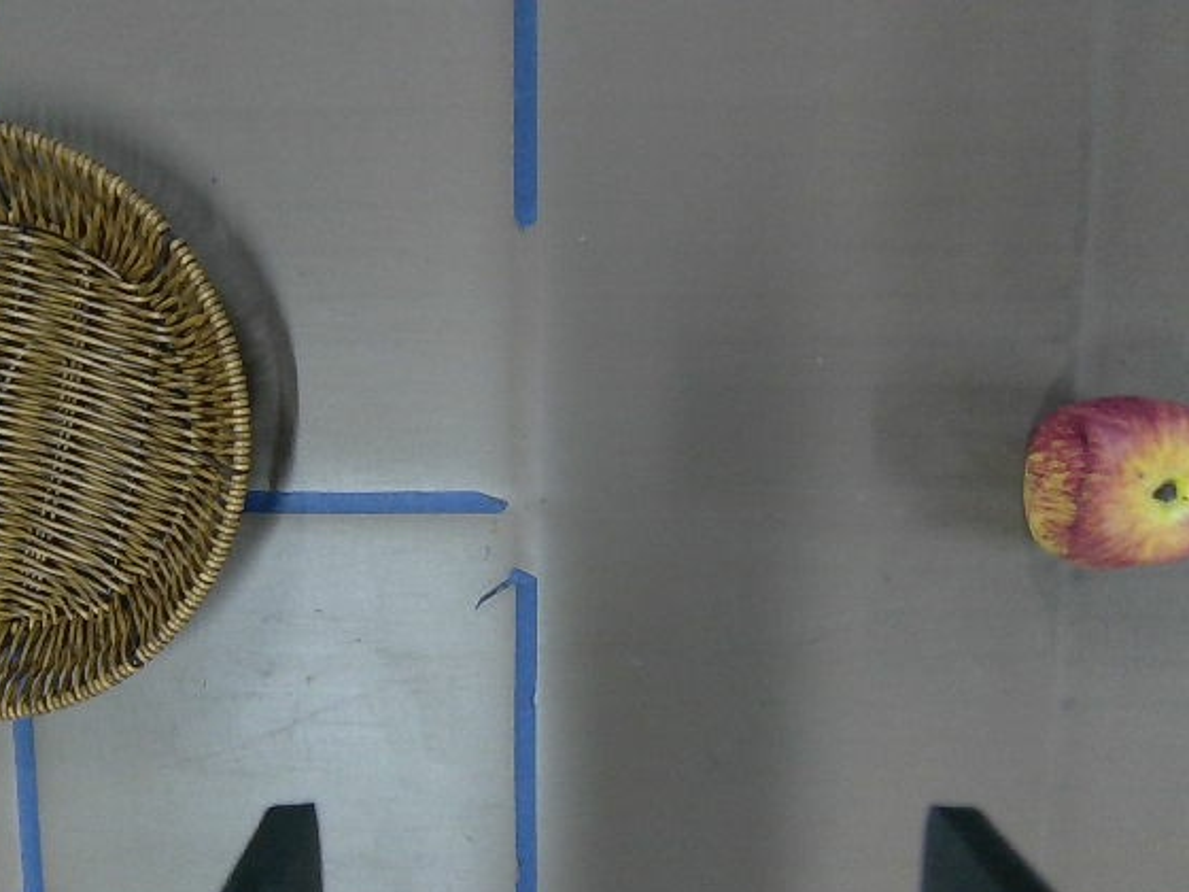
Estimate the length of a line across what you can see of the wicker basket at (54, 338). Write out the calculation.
Physical size ≈ 23.6 cm
Edges: (42, 139), (42, 710)
Size in pixels = 710 − 139 = 571 px
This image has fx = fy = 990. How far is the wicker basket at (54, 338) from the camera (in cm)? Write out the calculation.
Distance from the camera = focal length × physical size ÷ size in pixels = 990 × 23.6 ÷ 571 = 40.9 cm
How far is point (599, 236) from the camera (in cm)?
42.0
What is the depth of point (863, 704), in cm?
45.5
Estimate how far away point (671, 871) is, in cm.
47.3
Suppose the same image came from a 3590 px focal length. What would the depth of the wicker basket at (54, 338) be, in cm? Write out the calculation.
Distance from the camera = focal length × physical size ÷ size in pixels = 3590 × 23.6 ÷ 571 = 148.4 cm
